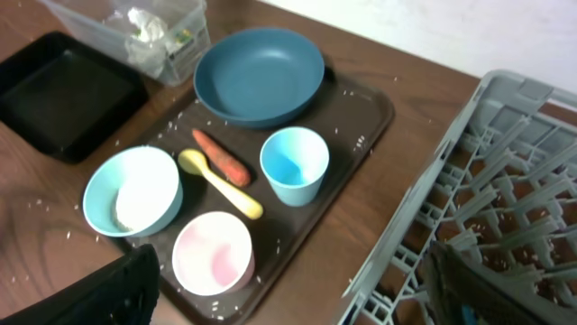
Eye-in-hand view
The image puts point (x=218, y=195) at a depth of 16 in.
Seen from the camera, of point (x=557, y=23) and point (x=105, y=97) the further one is point (x=105, y=97).
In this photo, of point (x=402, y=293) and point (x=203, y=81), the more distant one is point (x=203, y=81).
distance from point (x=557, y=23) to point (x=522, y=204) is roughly 9 in
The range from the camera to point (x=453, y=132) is 12 in.
